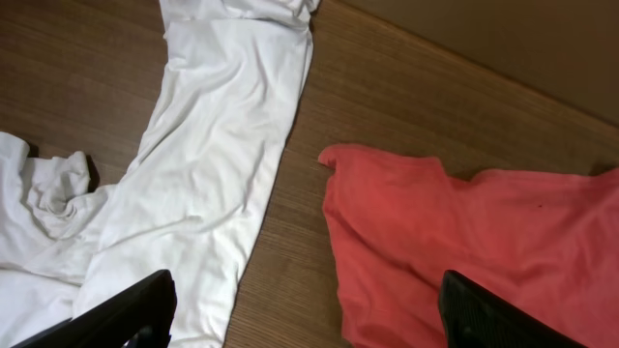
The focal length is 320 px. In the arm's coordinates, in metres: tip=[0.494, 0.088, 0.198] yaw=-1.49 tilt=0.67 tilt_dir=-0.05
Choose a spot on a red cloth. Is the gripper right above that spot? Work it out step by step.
Red cloth: pixel (515, 227)
Spot straight below the gripper: (285, 255)
Gap right in the image ≈ 0.238 m
Gap up in the image ≈ 0.028 m
Image right, in the arm's axes = (cos(yaw), sin(yaw)) = (cos(-1.49), sin(-1.49)) = (0.081, -0.997)
Image up, in the arm's axes = (-sin(yaw), cos(yaw)) = (0.997, 0.081)
Move = gap right · image right + gap up · image up = 0.238 · (0.081, -0.997) + 0.028 · (0.997, 0.081) = (0.047, -0.235) m
Target = tip + move = (0.494, 0.088) + (0.047, -0.235) = (0.541, -0.147) m
Distance to move = √(0.047² + (-0.235)²) = 0.240 m
Lined up (within 0.02 m)? 0.240 ≥ 0.02, so no
